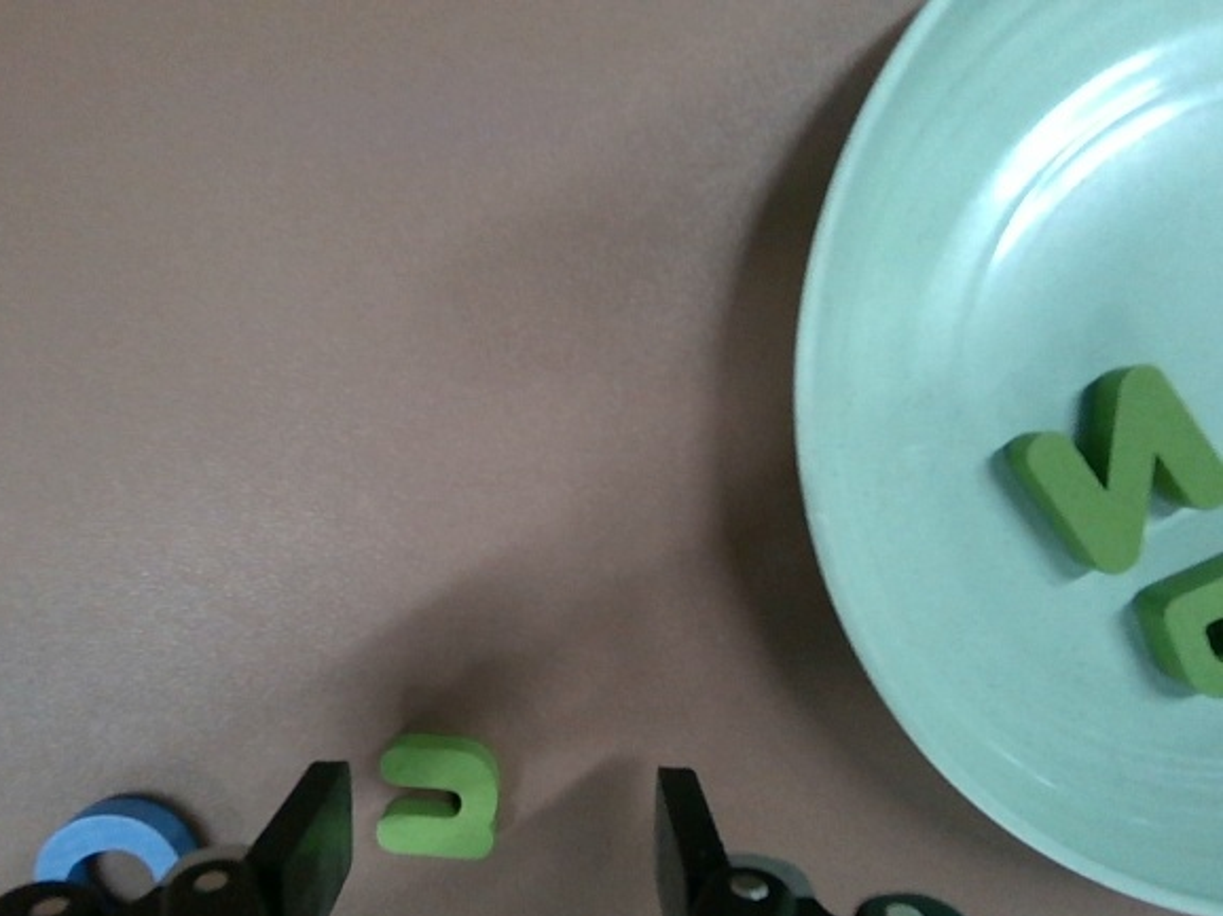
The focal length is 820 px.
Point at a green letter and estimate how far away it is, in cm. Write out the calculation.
Location: (477, 796)
Edges: (433, 855), (443, 735)
Span in the image = √((443 − 433)² + (855 − 735)²) = 120 px
True span ≈ 2.5 cm
Depth = focal length × true span ÷ span in the image = 820 × 2.5 ÷ 120 = 17.1 cm
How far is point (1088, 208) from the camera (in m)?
0.156
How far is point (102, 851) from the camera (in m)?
0.176
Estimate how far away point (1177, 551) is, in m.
0.163
